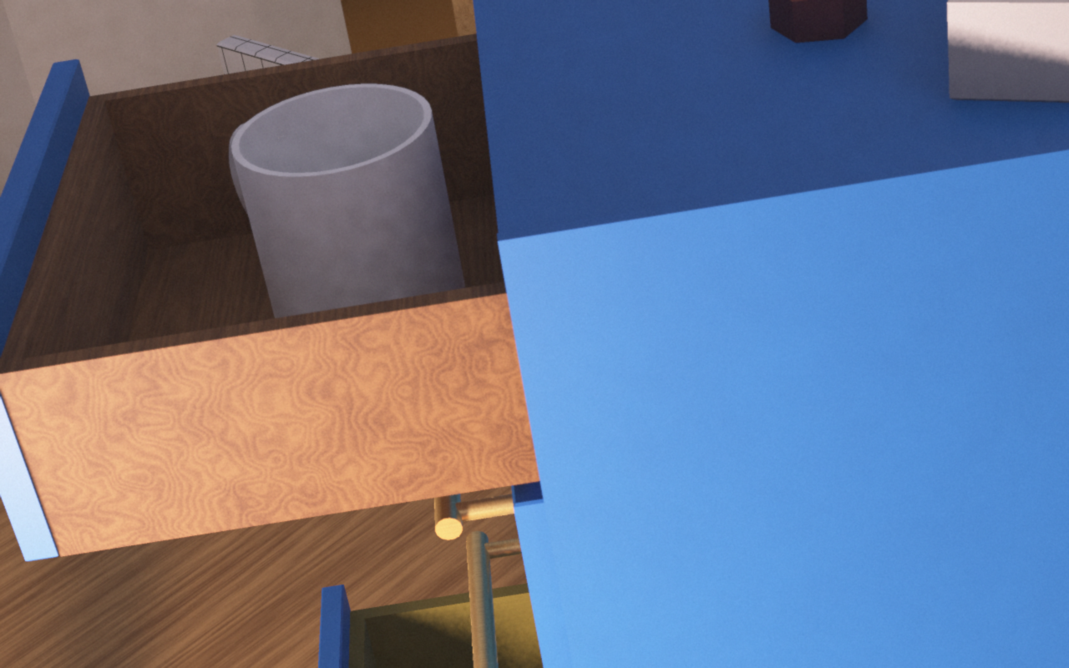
Q: Roughly how far is the surface at (292, 27) from the mug near (348, 210) in the actual scene (m)? Roughly is fine.
A: 2.99 m
Q: How much more distant from the viewpoint is the surface at (501, 581) than the surface at (367, 241) (m)? Roughly is fine.
A: 0.57 m
Q: Is the mug near (348, 210) less than 1 m from the camera? Reply YES or NO.
A: YES
Q: The surface at (626, 90) and the surface at (71, 92): which of them is farther from the lens?
A: The surface at (71, 92)
Q: Order the surface at (292, 27) and the surface at (821, 88) by distance to the camera: which is closest?
A: The surface at (821, 88)
Q: If I drew a straight line from the surface at (367, 241) to the surface at (501, 581), how long would it be (m)? Roughly is fine.
A: 0.61 m
Q: From where this photo was taken, how far away is the surface at (630, 571) (m)? Roughly is fine.
A: 0.66 m
Q: Give the 3D distance separating the surface at (821, 88) and the surface at (630, 571). Report lengths in m. Roughly is fine.
A: 0.19 m
